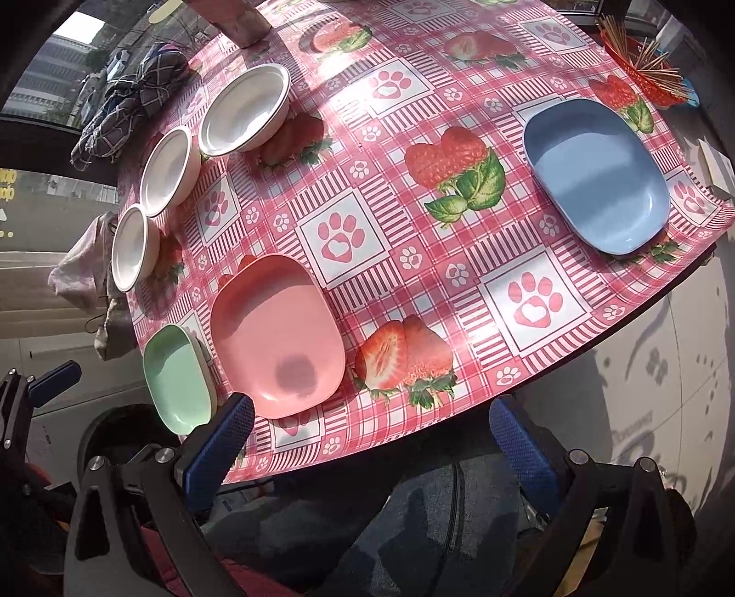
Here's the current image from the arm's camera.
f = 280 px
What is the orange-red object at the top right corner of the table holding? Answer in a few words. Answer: A bunch of thin sticks
The surface at <164, 179> vs the surface at <294, 266>, which is nearer the lens? Answer: Pretty sure it's the surface at <294, 266>.
what is distance of the pink plate @ <278, 335> to the camera Answer: It's 27.2 centimeters away.
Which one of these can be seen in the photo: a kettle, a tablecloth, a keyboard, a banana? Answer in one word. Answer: Tablecloth
Compute the depth of the surface at <357, 391> in camera coordinates. Answer: About 24.0 centimeters.
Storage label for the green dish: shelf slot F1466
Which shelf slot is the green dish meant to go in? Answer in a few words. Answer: Slot F1466
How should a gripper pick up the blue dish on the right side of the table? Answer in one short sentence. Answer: Grip it gently by the rim and keep it level while lifting.
